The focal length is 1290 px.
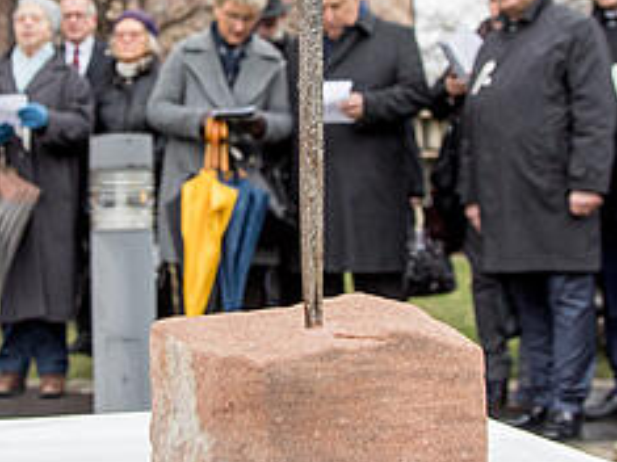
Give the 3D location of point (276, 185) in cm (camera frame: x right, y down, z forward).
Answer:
(-13, -19, 533)

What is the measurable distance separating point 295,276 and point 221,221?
3.51ft

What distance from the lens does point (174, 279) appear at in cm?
589

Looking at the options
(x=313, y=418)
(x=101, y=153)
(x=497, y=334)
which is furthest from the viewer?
(x=497, y=334)

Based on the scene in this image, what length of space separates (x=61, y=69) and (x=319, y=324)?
450 centimetres

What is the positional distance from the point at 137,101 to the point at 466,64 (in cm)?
160

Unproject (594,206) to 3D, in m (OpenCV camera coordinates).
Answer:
(1.11, -0.10, 5.13)

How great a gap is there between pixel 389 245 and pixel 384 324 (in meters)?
3.65

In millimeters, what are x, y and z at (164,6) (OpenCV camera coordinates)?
(-1591, -2465, 13919)

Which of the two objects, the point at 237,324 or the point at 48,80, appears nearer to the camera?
the point at 237,324

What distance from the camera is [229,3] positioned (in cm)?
528

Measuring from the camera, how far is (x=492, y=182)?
5.28 metres

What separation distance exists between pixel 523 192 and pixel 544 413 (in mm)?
908

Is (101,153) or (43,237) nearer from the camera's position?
(101,153)

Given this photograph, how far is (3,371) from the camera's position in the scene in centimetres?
624

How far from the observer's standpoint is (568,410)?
17.1ft

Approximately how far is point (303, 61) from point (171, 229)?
357cm

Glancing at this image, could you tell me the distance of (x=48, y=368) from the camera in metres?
6.24

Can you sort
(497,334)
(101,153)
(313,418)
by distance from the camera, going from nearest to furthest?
1. (313,418)
2. (101,153)
3. (497,334)

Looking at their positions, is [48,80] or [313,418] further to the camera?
[48,80]

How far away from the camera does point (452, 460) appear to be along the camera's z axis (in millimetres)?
1823

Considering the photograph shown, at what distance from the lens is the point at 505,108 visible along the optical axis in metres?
5.24

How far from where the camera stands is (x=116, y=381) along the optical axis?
4684 mm
